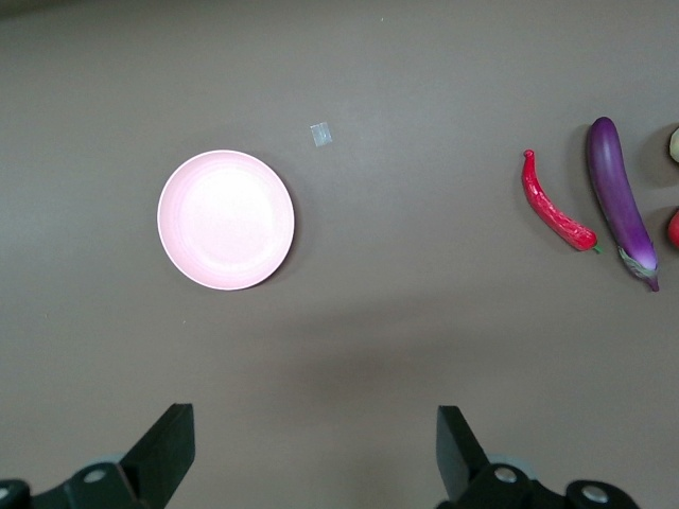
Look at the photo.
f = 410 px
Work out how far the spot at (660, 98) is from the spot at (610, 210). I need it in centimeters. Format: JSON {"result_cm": 16.5}
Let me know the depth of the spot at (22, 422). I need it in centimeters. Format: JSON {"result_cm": 66.4}
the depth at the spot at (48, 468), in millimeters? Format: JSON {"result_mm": 671}
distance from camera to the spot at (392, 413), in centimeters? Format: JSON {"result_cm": 62.3}
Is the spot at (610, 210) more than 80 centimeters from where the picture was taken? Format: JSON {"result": false}
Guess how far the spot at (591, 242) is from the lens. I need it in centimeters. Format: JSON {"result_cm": 55.5}
